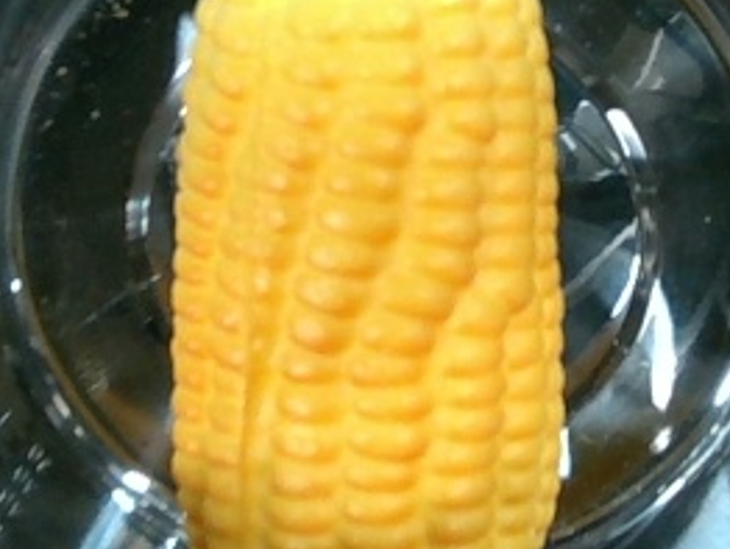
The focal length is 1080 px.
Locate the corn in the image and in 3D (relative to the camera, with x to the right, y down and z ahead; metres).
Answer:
(377,229), at (0.001, -0.004, 0.105)

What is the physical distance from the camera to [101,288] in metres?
0.27

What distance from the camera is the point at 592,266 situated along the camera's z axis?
29.3 cm

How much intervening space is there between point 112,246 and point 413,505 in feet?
0.57

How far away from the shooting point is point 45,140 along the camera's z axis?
0.25 m

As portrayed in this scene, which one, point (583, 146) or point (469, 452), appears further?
point (583, 146)

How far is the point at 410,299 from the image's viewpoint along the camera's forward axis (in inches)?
4.23

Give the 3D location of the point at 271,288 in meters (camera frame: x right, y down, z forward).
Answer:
(-0.009, 0.001, 0.109)

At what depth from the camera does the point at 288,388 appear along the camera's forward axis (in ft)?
0.36

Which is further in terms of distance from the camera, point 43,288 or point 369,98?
point 43,288

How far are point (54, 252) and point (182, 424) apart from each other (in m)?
0.15

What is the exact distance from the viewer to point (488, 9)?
0.10 meters

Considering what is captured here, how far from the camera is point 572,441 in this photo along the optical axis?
289mm

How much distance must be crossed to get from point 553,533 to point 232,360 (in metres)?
0.18

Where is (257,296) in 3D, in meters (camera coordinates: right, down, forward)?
(-0.011, 0.002, 0.110)

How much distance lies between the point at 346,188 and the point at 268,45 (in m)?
0.02

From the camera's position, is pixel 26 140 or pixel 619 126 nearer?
pixel 26 140

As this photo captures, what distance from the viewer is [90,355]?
27.1 centimetres
